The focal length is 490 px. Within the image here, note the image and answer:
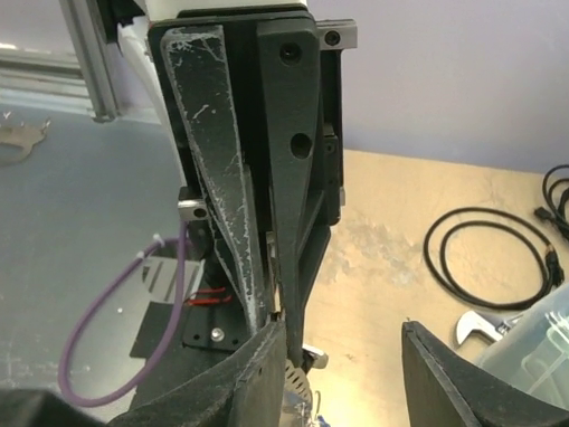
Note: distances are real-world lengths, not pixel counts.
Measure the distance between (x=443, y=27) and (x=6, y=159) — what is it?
0.61 metres

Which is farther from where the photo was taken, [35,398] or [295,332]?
[295,332]

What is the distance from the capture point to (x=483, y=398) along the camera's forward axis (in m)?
0.08

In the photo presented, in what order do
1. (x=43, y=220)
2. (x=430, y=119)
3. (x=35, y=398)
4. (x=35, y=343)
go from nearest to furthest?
1. (x=35, y=398)
2. (x=35, y=343)
3. (x=43, y=220)
4. (x=430, y=119)

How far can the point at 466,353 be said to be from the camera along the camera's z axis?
502 millimetres

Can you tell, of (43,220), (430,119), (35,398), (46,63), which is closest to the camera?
(35,398)

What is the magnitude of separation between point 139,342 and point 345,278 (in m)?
0.23

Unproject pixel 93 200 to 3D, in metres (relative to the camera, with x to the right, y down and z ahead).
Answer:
(-0.239, -0.016, 0.653)

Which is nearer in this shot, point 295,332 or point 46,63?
point 295,332

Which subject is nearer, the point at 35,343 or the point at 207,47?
the point at 207,47

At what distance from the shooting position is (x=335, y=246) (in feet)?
2.01

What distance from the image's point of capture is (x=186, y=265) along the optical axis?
0.58 m

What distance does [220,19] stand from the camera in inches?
6.74

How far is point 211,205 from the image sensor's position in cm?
18.7

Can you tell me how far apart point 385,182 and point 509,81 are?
22.2 cm

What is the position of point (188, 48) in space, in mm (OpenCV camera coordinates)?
(-31, -55, 169)

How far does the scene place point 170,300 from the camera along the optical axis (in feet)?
1.80

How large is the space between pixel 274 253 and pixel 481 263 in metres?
0.48

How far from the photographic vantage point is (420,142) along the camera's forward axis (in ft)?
2.41

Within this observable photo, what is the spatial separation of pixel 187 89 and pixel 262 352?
3.99 inches

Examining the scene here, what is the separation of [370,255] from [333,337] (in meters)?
0.13

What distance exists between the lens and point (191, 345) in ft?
1.67

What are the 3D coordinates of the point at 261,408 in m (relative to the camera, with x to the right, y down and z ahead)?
(-0.005, 0.040, 0.099)
